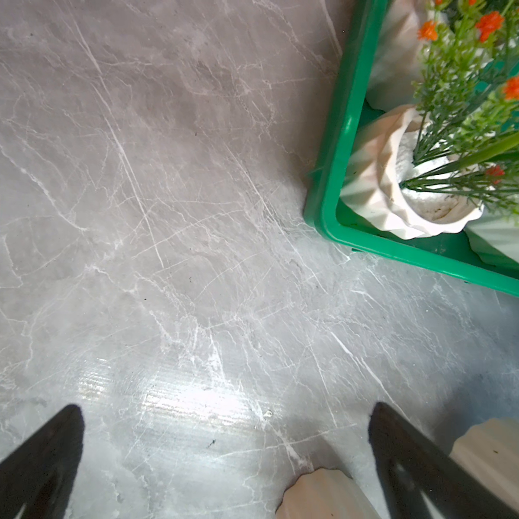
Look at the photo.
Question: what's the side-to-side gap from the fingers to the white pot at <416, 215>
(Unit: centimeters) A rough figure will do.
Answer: Right by 12 centimeters.

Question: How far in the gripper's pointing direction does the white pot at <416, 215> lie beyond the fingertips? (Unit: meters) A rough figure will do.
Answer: 0.11 meters.

